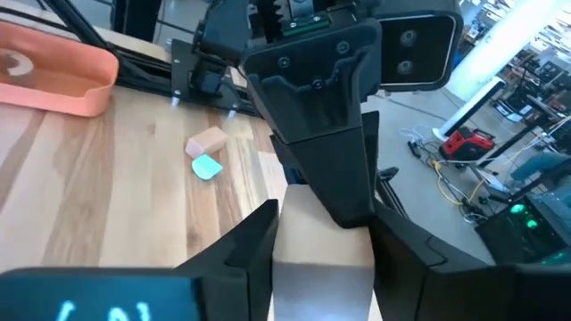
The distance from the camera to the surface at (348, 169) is 10.1 cm.
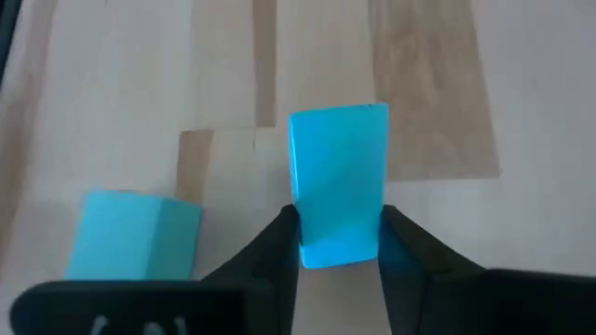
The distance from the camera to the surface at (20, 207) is 13.5 cm.
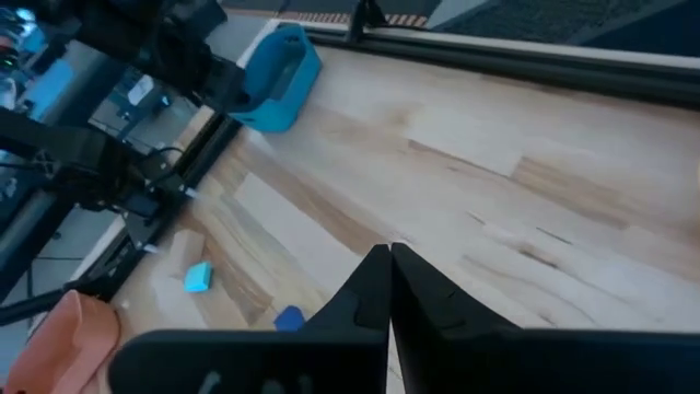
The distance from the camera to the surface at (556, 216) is 27.0 cm.
